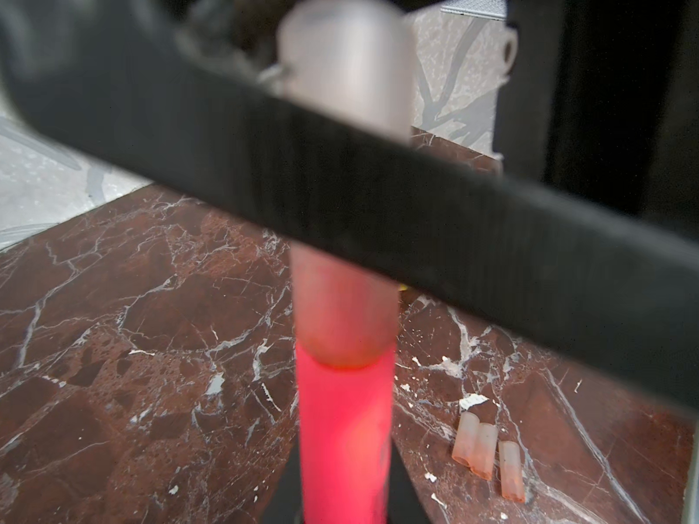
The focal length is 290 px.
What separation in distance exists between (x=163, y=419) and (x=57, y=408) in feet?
0.333

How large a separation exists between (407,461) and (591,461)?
15.2cm

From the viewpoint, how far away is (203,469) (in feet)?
0.786

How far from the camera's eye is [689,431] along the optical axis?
0.260 metres

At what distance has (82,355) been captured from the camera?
30.0cm

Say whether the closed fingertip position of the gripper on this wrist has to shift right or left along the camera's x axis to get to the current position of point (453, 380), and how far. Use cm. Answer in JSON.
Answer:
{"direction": "right", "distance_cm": 10.2}

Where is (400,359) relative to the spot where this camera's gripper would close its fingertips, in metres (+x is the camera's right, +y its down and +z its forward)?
(0.054, 0.042, 0.206)

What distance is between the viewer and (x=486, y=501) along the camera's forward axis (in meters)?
0.226

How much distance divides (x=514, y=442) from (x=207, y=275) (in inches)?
14.14

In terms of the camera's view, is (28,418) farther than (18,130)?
No

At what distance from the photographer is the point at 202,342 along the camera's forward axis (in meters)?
0.310

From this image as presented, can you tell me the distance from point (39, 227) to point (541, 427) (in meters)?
0.688

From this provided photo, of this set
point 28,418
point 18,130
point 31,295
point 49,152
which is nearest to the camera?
point 28,418

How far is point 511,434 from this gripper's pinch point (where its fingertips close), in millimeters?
233

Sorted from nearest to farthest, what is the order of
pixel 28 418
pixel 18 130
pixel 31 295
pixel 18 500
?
pixel 18 500, pixel 28 418, pixel 31 295, pixel 18 130

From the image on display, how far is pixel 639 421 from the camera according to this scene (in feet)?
0.866

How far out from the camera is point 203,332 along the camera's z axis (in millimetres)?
318

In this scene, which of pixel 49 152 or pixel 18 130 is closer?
pixel 18 130

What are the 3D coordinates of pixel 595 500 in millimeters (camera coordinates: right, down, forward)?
(189, 171, 228)

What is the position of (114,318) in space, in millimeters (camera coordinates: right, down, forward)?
(-264, 60, 328)

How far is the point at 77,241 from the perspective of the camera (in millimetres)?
406

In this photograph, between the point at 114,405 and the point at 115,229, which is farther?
the point at 115,229

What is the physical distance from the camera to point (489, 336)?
1.035 feet

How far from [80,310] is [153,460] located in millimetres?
200

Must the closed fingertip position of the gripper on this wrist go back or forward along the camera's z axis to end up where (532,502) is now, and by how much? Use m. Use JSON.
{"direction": "forward", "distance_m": 0.132}

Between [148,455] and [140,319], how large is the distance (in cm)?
13.8

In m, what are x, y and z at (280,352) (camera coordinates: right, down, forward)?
(-0.071, 0.087, 0.304)
